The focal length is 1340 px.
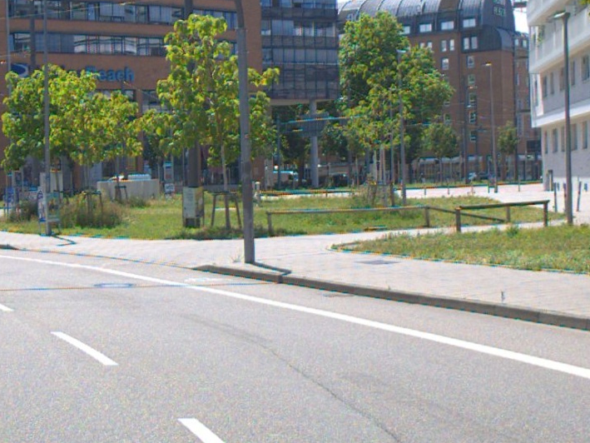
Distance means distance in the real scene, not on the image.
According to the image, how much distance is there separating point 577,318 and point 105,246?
22754 mm

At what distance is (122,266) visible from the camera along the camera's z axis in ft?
93.3

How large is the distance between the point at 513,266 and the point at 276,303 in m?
4.64

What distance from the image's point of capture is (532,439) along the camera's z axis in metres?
8.47

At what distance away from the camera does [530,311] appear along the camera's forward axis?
623 inches

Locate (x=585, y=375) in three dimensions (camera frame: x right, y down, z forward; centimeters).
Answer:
(232, 118, 1118)

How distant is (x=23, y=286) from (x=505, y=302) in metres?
8.86

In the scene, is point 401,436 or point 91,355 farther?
point 91,355

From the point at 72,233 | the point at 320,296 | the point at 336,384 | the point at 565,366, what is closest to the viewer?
the point at 336,384

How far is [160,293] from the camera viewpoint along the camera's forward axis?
20.9 metres

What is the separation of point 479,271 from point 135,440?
13.9 meters

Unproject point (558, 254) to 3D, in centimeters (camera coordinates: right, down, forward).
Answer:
(449, 53, 2364)

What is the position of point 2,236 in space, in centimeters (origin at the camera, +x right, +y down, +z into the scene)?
(-956, 50, 4327)

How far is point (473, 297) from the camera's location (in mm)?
17743

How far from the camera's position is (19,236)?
1693 inches

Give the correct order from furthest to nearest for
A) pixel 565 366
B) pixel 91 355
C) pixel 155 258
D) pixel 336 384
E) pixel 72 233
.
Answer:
pixel 72 233
pixel 155 258
pixel 91 355
pixel 565 366
pixel 336 384

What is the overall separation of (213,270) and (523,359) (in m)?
13.7

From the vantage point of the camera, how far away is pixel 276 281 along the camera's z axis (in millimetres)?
22913

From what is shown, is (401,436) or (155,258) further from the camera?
(155,258)

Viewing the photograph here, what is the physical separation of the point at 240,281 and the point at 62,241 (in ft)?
55.0

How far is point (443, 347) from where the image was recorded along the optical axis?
13.2 meters

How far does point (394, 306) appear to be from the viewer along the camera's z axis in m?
18.4
